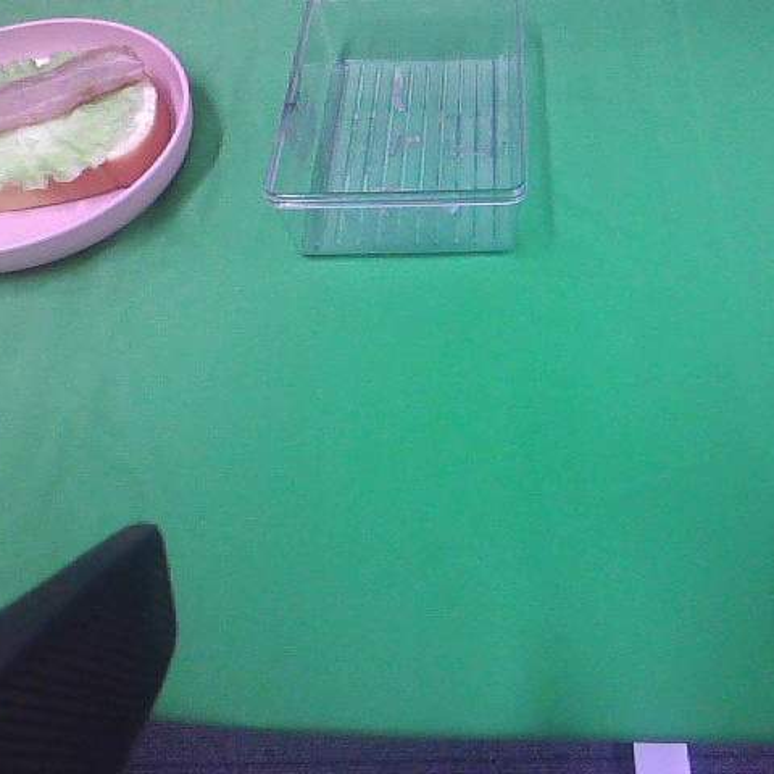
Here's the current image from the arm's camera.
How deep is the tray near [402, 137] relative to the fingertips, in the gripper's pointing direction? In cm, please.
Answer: 40.1 cm.
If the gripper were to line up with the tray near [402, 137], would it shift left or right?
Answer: Left.
